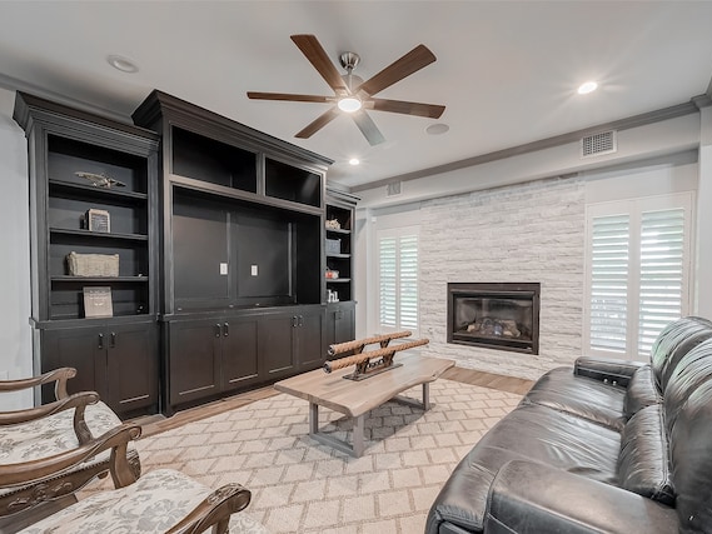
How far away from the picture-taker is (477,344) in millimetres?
4411

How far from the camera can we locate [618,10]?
1.91 metres

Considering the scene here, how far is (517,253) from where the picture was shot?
4.06m

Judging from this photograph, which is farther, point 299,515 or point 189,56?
point 189,56

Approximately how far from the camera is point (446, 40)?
7.02 feet

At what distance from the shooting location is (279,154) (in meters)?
3.66

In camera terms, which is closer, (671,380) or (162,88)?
(671,380)

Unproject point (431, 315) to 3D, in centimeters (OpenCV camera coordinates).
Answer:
(108, 71, 481)

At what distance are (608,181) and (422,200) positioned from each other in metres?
2.17

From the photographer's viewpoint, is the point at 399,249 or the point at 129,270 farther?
the point at 399,249

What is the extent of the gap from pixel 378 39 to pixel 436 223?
9.66 ft

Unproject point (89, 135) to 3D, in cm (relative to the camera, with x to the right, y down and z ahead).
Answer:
(-206, -101, 252)

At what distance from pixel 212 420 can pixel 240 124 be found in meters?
2.71

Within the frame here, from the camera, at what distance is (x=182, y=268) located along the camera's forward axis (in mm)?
3391

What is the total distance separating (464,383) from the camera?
12.3 feet

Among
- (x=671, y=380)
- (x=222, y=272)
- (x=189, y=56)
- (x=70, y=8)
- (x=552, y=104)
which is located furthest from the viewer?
(x=222, y=272)

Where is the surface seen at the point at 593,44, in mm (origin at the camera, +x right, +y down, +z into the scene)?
(1537, -1442, 2187)

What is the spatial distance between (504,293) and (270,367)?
9.56 ft

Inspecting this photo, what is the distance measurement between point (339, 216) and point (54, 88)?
347 cm

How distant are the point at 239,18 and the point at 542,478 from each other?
2.60 metres

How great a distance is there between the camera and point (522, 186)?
13.3 feet

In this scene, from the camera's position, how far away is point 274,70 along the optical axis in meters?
2.42

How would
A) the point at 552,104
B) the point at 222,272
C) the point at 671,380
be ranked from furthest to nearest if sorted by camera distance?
1. the point at 222,272
2. the point at 552,104
3. the point at 671,380
